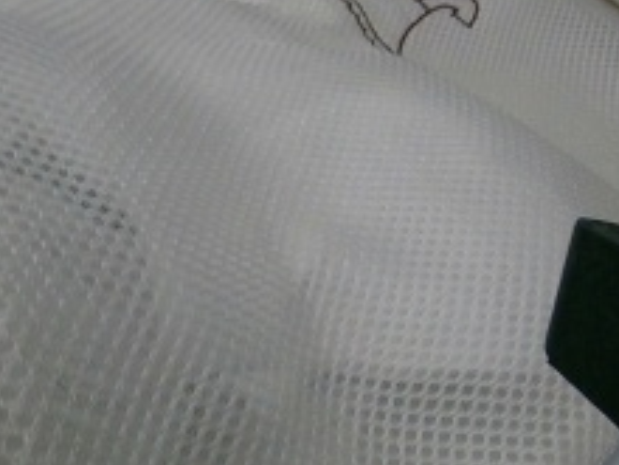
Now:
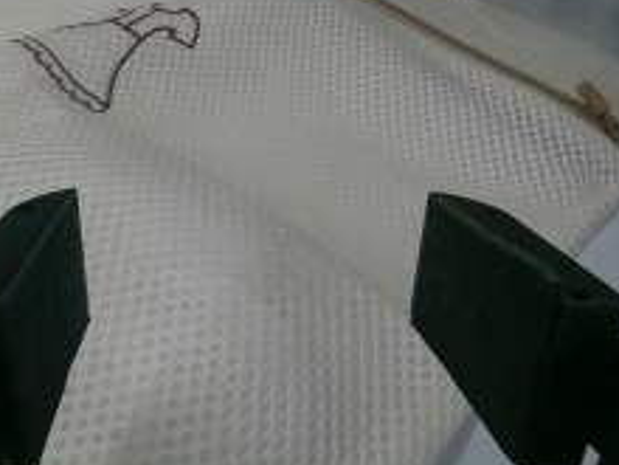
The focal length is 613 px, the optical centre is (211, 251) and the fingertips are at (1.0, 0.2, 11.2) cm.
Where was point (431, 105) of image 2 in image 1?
out of view
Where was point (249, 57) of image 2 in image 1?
[519, 43]
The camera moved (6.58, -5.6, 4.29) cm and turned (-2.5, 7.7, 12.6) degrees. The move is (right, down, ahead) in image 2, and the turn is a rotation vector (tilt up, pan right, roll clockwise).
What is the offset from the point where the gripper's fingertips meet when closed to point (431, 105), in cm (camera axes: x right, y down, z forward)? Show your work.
In image 1: out of view, so can't triangulate
Depth ≈ 25.3 cm
Right of the camera = (x − centre x) × depth / focal length = (431 − 211) × 25.3 / 613 = 9.1 cm
Down from the camera = (y − centre y) × depth / focal length = (105 − 251) × 25.3 / 613 = -6.0 cm
From the fingertips = (right, down, depth) − fingertips = (9.1, -6.0, 25.3) − (1.0, 0.2, 11.2) = (8.1, -6.2, 14.1) cm
Between the fingers? no
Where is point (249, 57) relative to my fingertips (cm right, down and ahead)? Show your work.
In image 1: (519, 43)
Lens distortion: small
With the camera's turn undone = (519, 43) rotated by (2.5, -7.7, -12.6) degrees = (374, -27)
Shift in x = 374 − 249 = 125 px
Pixels from centre = 374 − 211 = 163 px
Depth = (focal length × move right − pixels from centre × move ahead) / shift = (613 × 6.58 − 163 × 4.29) / 125 = (4033.54 − 699.27) / 125 = 3334.27 / 125 = 26.7 cm
Right of the camera = (x − centre x) × depth / focal length = (249 − 211) × 26.7 / 613 = 1.7 cm
Down from the camera = (y − centre y) × depth / focal length = (57 − 251) × 26.7 / 613 = -8.4 cm
From the fingertips = (right, down, depth) − fingertips = (1.7, -8.4, 26.7) − (1.0, 0.2, 11.2) = (0.7, -8.6, 15.5) cm
Between the fingers? no
